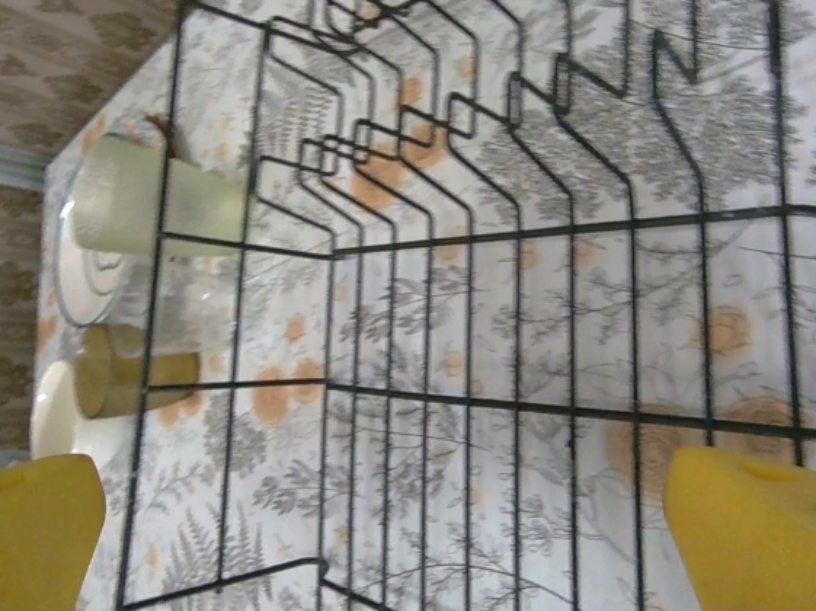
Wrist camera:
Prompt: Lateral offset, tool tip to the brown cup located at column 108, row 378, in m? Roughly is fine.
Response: 0.19 m to the left

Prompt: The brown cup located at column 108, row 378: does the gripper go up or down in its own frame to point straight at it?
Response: down

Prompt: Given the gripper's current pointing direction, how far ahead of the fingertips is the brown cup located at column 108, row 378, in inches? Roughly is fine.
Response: around 11 in

